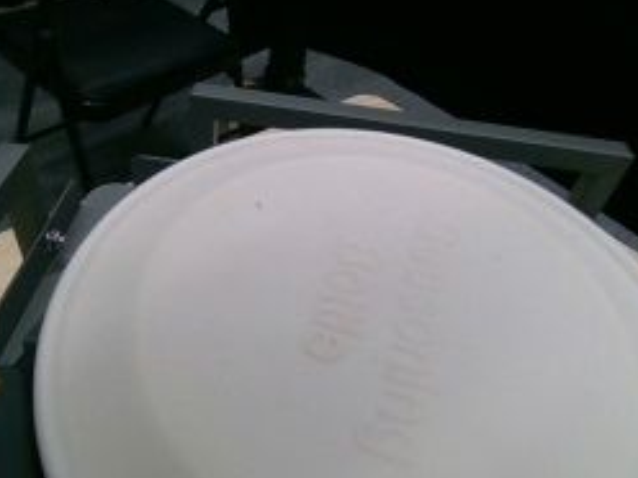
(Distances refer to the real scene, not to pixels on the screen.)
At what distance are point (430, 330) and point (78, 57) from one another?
3.592ft

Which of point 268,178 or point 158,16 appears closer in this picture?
point 268,178

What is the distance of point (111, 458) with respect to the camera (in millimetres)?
55

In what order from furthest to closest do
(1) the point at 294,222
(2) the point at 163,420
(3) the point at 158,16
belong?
(3) the point at 158,16 > (1) the point at 294,222 > (2) the point at 163,420

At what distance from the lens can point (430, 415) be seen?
63mm

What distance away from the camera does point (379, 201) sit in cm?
8.8

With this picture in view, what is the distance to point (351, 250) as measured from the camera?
79 mm

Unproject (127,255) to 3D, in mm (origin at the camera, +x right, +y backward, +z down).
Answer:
(-27, -75, 2)

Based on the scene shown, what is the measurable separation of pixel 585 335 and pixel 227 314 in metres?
0.04

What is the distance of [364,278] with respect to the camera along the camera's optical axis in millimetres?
76

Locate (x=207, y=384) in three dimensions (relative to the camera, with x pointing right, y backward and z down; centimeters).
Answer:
(-1.3, -6.2, 1.7)

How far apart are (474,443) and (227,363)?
28 millimetres

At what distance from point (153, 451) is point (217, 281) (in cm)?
2.4

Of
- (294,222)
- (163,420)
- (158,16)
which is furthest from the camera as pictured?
(158,16)

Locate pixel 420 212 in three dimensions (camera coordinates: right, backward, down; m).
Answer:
(0.015, -0.087, -0.004)

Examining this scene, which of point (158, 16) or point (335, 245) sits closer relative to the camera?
point (335, 245)

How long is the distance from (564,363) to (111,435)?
5.3 cm

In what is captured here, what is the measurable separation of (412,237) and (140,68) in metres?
1.04

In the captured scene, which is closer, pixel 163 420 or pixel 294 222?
pixel 163 420

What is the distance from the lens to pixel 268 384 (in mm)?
63

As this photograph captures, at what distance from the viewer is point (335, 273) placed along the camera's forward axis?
76mm

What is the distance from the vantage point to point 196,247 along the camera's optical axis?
77mm

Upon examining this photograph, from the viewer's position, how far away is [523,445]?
61 millimetres
